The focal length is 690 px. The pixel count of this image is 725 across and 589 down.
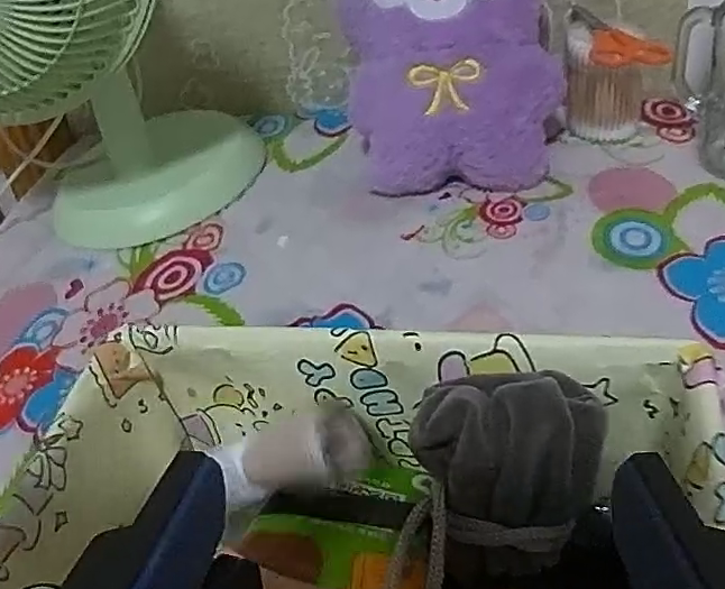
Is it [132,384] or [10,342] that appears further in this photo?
[10,342]

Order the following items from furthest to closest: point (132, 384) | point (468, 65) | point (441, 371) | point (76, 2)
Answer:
1. point (468, 65)
2. point (76, 2)
3. point (132, 384)
4. point (441, 371)

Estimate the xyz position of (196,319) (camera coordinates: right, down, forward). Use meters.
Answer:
(-0.094, 0.014, 0.384)

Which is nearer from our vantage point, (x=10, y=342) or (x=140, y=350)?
(x=140, y=350)

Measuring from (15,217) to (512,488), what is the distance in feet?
1.61

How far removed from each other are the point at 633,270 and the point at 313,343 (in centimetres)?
21.6

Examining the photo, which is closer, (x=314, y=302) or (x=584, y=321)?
(x=584, y=321)

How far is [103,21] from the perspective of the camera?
0.34 meters

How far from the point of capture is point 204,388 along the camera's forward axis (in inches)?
9.16

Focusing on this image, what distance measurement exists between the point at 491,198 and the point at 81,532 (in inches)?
12.40

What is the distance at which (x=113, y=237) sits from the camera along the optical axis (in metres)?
0.45

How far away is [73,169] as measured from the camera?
519 millimetres

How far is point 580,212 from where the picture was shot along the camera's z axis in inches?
15.69

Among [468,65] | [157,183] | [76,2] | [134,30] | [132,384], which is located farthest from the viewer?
[157,183]

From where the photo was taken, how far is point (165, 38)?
549 millimetres

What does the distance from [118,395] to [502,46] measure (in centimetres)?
30.2

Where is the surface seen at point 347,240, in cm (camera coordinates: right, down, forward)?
(-0.9, -3.2, 41.6)

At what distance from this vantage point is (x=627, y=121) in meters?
0.45

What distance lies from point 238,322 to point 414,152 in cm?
14.8

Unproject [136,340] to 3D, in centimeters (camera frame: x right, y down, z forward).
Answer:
(-7.7, 1.6, 22.6)

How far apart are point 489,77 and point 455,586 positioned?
1.006 ft

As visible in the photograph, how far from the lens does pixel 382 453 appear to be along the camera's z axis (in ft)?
0.75

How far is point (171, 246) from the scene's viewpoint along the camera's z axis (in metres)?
0.45
